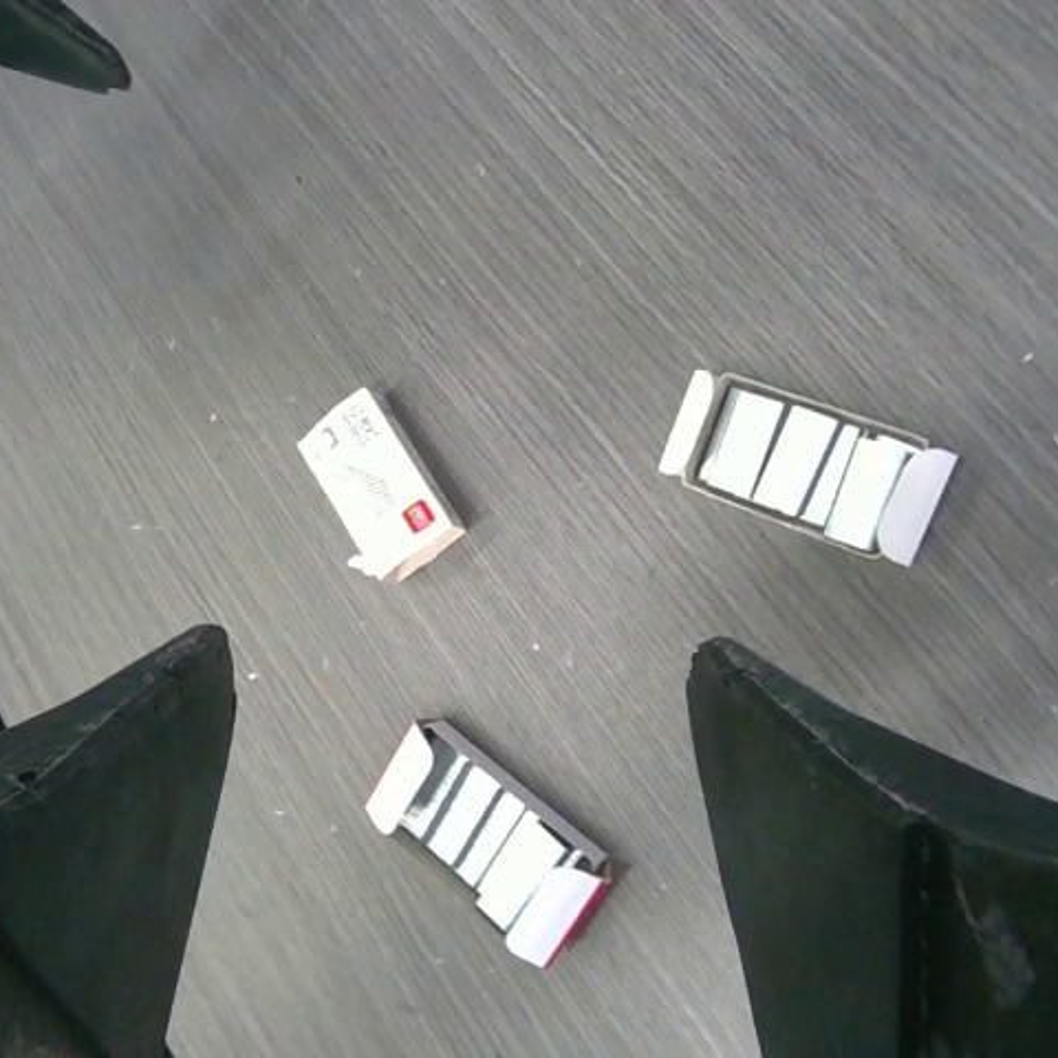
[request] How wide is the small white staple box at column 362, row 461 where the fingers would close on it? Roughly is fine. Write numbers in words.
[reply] thirty millimetres
